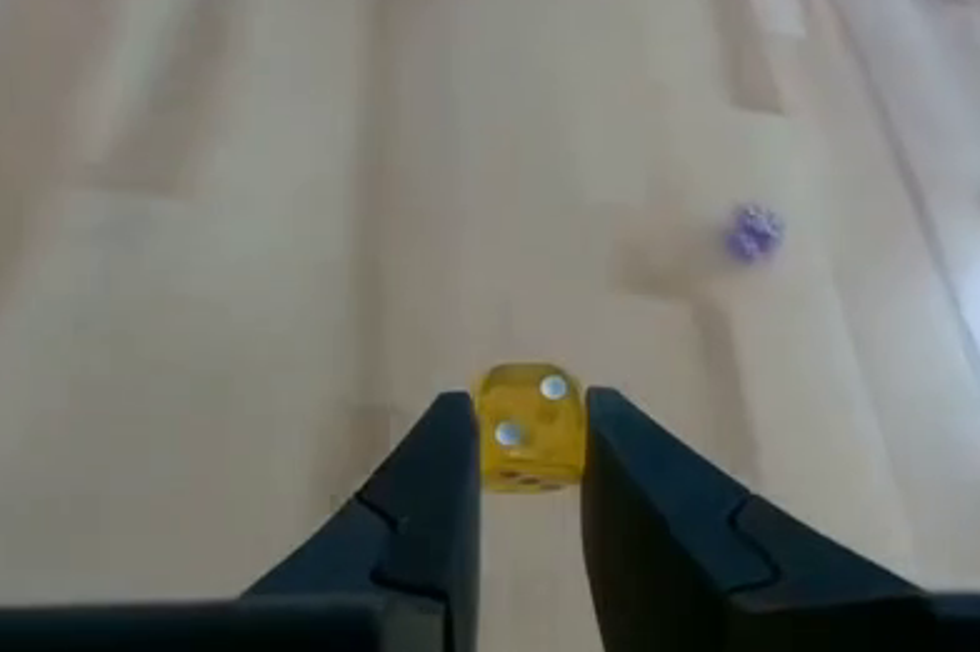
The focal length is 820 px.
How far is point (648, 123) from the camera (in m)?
0.315
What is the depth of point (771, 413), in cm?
25.3
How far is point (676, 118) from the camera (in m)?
0.319
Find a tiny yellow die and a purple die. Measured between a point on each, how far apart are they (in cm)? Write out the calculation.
Tiny yellow die: at (528, 393), depth ≈ 10.4 cm
Purple die: at (756, 228), depth ≈ 28.4 cm
Offset across the image ≈ 10.1 cm
Depth offset = 28.4 - 10.4 = 18.0 cm
Straight-line distance = sqrt(offset across the image^2 + depth offset^2) = sqrt(10.1^2 + 18.0^2) = 20.6 cm
